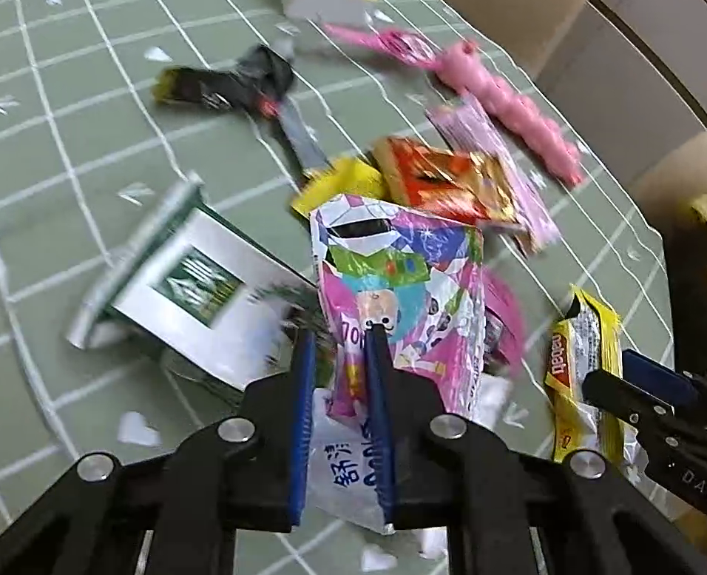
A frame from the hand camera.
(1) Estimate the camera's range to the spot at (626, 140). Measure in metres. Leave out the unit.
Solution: 0.851
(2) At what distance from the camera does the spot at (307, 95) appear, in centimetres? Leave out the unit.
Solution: 25.7
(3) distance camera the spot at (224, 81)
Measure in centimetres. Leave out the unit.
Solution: 21.0
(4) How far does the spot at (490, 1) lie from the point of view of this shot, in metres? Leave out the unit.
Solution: 0.733
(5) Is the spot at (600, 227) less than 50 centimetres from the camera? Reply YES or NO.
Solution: YES
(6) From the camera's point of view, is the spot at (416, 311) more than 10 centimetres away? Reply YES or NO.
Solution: YES
